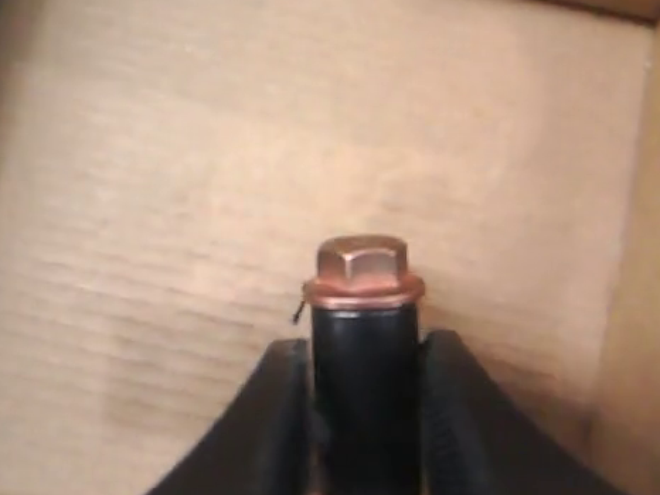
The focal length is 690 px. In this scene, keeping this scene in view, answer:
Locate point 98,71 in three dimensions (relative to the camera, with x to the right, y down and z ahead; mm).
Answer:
(-47, -36, 142)

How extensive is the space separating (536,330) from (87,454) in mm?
90

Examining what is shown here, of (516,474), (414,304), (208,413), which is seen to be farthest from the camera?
(208,413)

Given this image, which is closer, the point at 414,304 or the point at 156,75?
the point at 414,304

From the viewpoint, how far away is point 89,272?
14.1 cm

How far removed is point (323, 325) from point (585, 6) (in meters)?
0.09

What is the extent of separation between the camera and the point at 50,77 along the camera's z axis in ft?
0.47

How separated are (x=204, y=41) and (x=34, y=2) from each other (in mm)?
35

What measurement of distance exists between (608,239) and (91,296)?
105mm

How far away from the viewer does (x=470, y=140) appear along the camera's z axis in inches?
5.63

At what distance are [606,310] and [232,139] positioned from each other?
85 millimetres

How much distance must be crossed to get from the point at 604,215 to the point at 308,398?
74 mm

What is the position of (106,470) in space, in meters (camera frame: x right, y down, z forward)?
(-0.042, 0.042, 0.140)

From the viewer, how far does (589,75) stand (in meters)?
0.14

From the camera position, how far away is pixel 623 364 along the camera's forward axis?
0.13 metres

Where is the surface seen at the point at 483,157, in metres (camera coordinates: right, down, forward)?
(0.032, -0.019, 0.143)

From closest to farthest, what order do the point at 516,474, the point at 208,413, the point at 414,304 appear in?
the point at 516,474, the point at 414,304, the point at 208,413

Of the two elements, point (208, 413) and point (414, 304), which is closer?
point (414, 304)

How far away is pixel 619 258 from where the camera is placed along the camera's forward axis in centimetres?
14.3

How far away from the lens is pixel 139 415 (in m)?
0.14

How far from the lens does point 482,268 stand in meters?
0.14

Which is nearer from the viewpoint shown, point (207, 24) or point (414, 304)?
point (414, 304)

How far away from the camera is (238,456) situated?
87 millimetres
